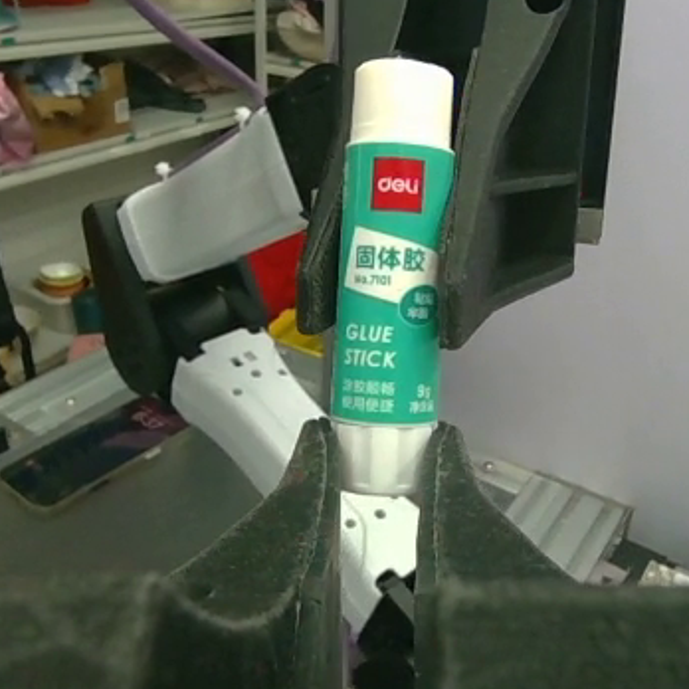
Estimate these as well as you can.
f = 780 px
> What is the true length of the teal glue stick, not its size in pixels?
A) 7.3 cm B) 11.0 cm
A
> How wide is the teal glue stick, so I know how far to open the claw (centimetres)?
1.6 cm
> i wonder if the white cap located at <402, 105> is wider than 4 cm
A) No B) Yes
A
